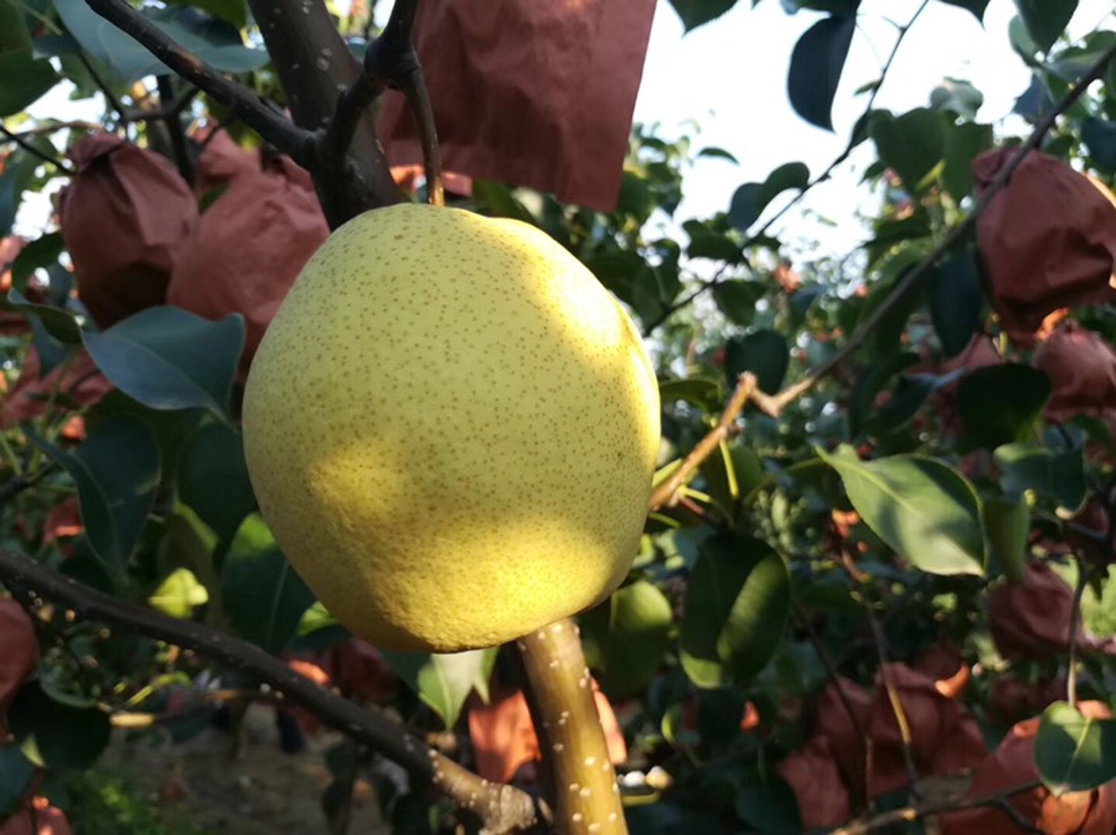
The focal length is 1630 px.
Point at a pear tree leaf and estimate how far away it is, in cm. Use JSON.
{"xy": [915, 509], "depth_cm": 54.7}
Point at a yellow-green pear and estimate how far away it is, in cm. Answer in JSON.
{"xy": [450, 431], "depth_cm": 41.0}
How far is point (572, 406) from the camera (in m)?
0.43
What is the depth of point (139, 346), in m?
0.52
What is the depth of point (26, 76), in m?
0.64
